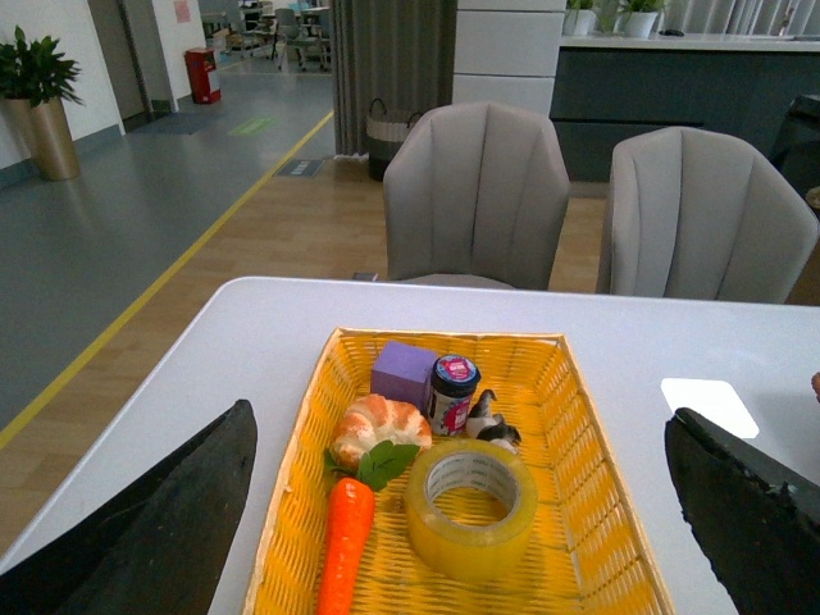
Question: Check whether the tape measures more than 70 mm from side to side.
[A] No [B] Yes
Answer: B

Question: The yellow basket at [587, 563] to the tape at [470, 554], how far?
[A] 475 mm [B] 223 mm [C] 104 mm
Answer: C

